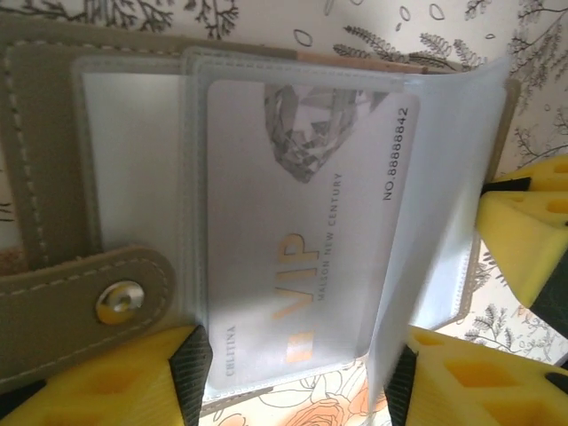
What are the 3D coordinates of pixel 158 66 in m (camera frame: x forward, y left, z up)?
(0.067, 0.025, 0.029)

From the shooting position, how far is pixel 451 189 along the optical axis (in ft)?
0.404

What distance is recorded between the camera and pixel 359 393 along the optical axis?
0.152 m

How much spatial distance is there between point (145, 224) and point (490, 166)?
130 mm

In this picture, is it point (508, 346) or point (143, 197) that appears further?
point (508, 346)

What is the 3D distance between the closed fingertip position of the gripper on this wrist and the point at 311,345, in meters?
0.022

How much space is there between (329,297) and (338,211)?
29 millimetres

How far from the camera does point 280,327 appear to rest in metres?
0.103

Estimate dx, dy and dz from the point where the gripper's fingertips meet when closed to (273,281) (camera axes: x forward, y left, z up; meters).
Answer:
(0.002, 0.005, 0.015)

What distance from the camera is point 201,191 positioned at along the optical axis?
0.257ft

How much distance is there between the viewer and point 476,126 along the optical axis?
119 mm

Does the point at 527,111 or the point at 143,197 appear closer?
the point at 143,197

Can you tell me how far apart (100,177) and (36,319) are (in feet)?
0.094

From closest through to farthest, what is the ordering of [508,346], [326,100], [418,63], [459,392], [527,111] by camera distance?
[459,392]
[326,100]
[418,63]
[527,111]
[508,346]

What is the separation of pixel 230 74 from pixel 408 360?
0.072 metres

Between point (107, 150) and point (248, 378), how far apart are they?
7.8 cm

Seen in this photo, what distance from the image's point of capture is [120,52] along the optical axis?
6.4cm

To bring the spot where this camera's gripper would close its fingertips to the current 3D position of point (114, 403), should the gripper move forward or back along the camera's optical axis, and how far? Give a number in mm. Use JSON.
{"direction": "back", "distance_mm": 37}

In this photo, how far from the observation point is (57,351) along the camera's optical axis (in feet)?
0.216

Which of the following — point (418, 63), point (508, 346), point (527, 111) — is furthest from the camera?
point (508, 346)

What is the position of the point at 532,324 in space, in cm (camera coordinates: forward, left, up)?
(23.4, -16.8, -7.6)

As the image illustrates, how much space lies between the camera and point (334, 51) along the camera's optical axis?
90 mm

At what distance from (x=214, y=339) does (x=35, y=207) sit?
0.176ft

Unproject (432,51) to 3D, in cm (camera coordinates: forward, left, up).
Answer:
(10.7, -4.5, 5.0)

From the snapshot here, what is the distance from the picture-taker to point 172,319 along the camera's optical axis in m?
0.085

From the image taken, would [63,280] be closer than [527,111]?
Yes

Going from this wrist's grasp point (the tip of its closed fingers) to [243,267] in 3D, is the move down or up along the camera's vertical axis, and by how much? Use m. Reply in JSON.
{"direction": "up", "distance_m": 0.020}
